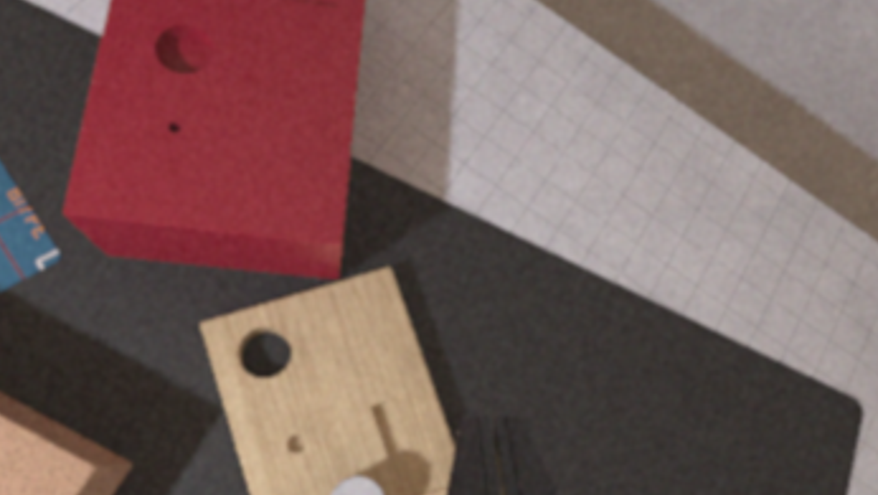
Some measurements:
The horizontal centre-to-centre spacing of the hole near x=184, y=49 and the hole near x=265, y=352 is 14.6 cm.
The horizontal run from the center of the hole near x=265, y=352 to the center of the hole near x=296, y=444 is 4.9 cm.
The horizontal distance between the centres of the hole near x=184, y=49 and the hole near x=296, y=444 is 19.5 cm.
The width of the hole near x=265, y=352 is 2.7 cm.
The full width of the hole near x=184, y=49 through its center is 2.7 cm.
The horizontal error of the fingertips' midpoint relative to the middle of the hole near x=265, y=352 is 7.4 cm.
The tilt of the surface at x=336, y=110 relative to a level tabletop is 0 degrees.
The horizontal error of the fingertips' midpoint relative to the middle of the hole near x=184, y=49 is 21.1 cm.
